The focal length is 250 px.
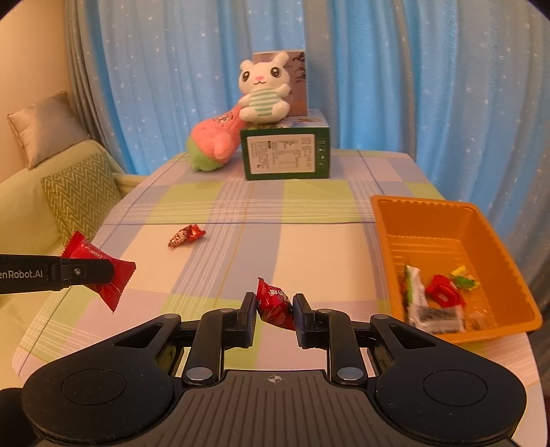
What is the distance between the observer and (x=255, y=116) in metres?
0.549

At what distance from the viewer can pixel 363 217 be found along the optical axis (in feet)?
1.551

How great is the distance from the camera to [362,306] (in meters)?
0.322

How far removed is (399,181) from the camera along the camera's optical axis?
23.01 inches

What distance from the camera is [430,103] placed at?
0.647 meters

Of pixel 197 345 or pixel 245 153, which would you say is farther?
pixel 245 153

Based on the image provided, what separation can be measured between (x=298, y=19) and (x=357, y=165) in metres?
0.557

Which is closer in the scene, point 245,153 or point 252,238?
point 252,238

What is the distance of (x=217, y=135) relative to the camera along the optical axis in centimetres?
63.4

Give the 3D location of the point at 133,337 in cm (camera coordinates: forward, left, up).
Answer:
(7.2, 4.7, -3.3)

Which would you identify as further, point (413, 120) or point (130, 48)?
point (130, 48)

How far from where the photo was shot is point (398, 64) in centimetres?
59.3

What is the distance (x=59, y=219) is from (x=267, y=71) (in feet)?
3.958

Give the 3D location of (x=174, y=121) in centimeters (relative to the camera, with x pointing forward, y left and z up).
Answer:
(106.9, 47.2, 55.3)

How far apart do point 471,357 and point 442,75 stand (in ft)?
2.953

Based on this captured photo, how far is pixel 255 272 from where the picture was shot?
387 millimetres

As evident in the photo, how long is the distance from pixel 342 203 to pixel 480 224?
28.1 centimetres
